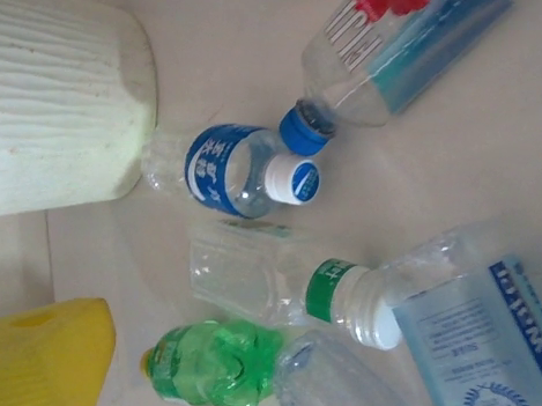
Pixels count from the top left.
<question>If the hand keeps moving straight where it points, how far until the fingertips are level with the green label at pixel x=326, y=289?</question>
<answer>~0.124 m.</answer>
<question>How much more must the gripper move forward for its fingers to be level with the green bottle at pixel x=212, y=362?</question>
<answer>~0.149 m.</answer>
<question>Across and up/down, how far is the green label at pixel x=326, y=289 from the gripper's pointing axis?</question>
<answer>Left 0.005 m / down 0.106 m.</answer>
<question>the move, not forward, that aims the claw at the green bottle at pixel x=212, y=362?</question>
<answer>Left 0.086 m / down 0.197 m.</answer>
